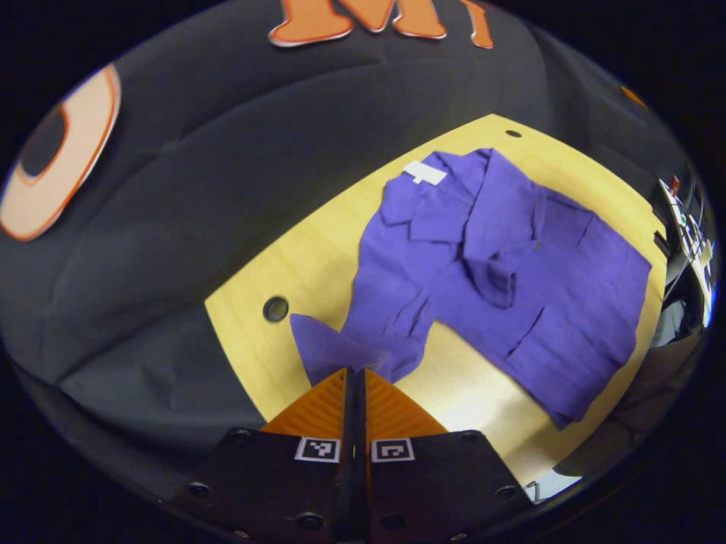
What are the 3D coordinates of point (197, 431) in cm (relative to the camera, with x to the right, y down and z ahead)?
(-52.6, 58.0, 46.7)

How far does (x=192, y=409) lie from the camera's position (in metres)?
0.47

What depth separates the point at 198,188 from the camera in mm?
273

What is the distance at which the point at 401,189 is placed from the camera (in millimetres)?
502

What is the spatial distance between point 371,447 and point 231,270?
0.49 m

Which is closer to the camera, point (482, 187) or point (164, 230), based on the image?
point (164, 230)

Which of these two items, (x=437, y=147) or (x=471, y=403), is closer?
(x=471, y=403)

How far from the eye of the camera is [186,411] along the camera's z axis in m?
0.46

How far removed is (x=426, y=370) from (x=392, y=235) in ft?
0.90

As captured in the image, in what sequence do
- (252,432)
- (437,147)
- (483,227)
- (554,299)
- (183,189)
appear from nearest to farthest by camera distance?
(252,432) → (183,189) → (554,299) → (483,227) → (437,147)

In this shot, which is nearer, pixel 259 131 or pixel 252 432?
pixel 252 432

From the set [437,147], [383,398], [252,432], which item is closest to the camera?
[252,432]

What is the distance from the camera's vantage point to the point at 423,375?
32.6 centimetres

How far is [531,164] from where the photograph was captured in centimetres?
49.1

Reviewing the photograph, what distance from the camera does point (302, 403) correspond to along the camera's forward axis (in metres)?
0.10

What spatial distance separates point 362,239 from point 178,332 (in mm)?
494

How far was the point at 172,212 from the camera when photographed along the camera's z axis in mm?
265

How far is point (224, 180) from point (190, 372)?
1.867 ft

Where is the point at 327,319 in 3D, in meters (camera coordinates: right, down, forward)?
(-0.062, 0.093, 0.408)

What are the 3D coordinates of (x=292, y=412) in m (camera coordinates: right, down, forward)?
(-0.030, 0.069, 0.086)

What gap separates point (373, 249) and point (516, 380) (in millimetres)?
352

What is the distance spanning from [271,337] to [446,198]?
0.47 meters

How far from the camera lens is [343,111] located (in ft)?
1.09
